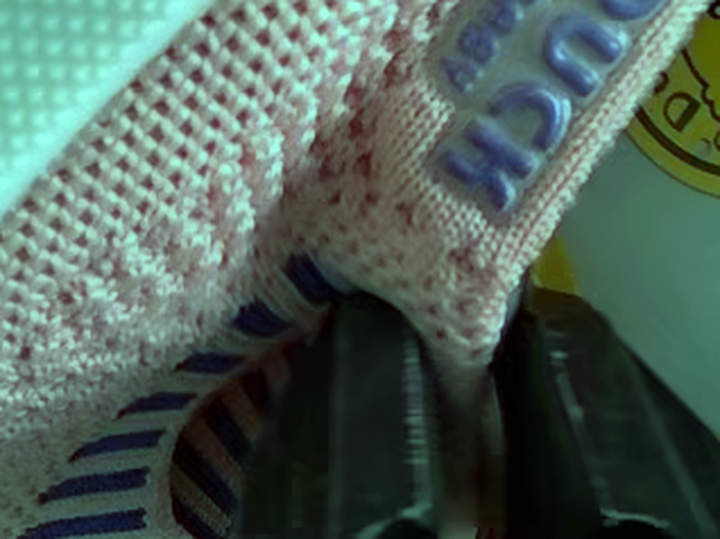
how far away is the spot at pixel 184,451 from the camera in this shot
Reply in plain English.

9.7 centimeters.

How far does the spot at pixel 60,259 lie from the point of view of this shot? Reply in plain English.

Approximately 6.8 centimeters.

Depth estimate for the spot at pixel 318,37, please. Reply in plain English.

Its depth is about 6.6 centimeters.

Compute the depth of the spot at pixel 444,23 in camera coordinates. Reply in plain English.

Looks like 7.1 centimeters.

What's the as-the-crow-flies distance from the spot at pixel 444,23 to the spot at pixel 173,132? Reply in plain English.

Straight line: 2.3 centimeters.

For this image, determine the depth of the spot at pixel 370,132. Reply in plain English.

Its depth is about 7.3 centimeters.

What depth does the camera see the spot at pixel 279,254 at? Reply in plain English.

7.9 centimeters or so.

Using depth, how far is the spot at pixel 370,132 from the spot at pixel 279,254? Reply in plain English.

Somewhere around 1.4 centimeters.

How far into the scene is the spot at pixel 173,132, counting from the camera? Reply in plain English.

Approximately 6.6 centimeters.

